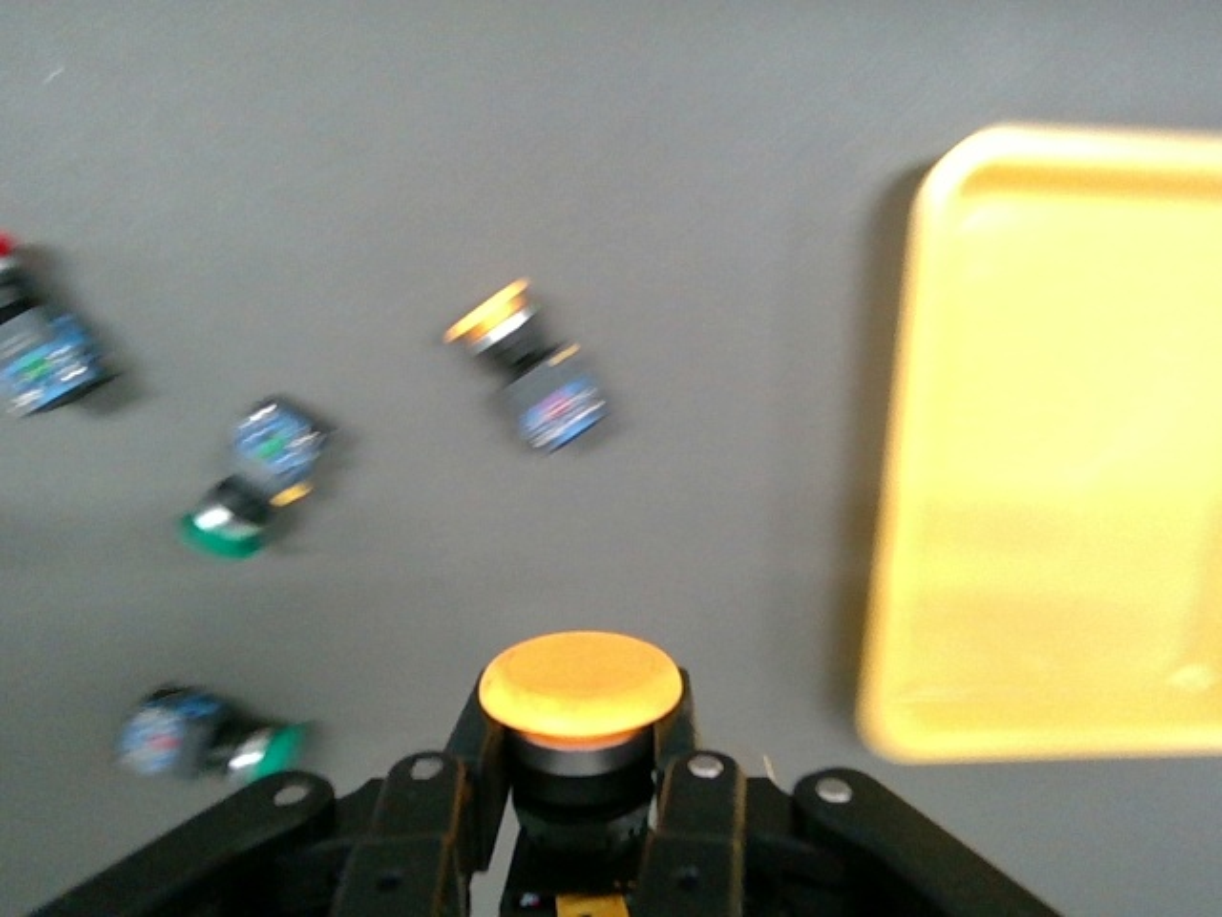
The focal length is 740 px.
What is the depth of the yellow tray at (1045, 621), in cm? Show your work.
Physical size ~ 34.5 cm
Edge pixels: (1039, 127), (1039, 757)
Apparent size = 757 - 127 = 630 px
Distance from the camera = focal length * physical size / apparent size = 740 * 34.5 / 630 = 40.5 cm
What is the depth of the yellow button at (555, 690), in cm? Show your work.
Physical size ~ 3.9 cm
Edge pixels: (480, 690), (680, 690)
Apparent size = 680 - 480 = 200 px
Distance from the camera = focal length * physical size / apparent size = 740 * 3.9 / 200 = 14.4 cm
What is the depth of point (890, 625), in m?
0.400
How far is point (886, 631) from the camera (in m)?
0.401
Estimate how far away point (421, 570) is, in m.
0.401
